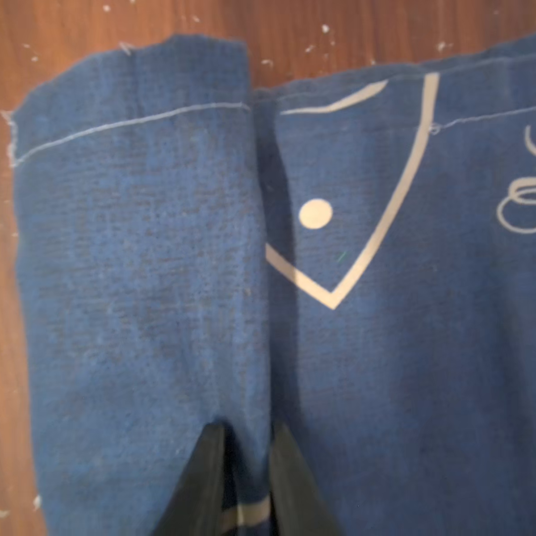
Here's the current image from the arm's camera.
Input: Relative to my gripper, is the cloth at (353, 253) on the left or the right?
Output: right
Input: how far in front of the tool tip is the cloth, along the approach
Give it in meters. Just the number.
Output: 0.038
